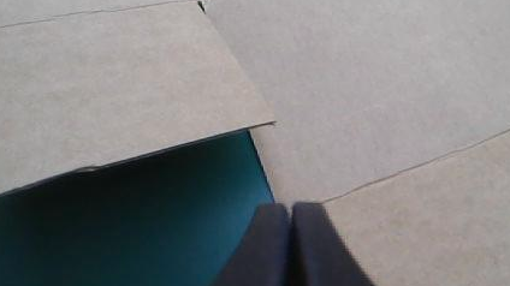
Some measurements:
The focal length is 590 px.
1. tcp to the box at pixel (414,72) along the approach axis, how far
Approx. 12.2 centimeters
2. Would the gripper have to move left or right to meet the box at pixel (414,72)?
Right
